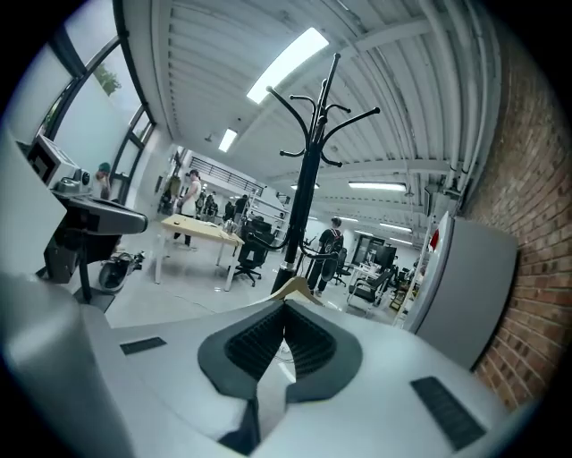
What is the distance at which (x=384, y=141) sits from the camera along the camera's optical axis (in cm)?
166.3

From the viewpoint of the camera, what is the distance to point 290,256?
0.403 meters

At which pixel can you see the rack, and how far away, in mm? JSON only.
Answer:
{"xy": [304, 189], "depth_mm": 382}

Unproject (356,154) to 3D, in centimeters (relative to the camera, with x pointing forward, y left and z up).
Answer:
(229.3, -137.5, 150.9)

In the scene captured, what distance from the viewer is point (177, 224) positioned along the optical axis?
49.49 inches

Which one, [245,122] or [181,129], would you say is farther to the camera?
[181,129]

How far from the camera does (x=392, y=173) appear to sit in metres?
2.219

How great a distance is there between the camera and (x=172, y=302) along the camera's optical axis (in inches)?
41.02

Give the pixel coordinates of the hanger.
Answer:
[294, 287]

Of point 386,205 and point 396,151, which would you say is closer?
point 396,151

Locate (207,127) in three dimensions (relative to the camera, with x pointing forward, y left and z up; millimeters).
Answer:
(2430, 1845, 2408)

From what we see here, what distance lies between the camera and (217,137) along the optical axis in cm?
280.0

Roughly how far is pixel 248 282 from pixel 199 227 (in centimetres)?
133.7

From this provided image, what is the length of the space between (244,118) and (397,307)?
5784 mm

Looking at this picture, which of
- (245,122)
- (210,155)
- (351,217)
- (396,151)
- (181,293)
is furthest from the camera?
(351,217)

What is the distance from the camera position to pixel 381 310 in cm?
266.3

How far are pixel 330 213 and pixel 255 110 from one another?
13.287 feet

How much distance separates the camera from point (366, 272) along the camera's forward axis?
2.867m

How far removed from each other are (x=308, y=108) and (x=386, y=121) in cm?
112.6
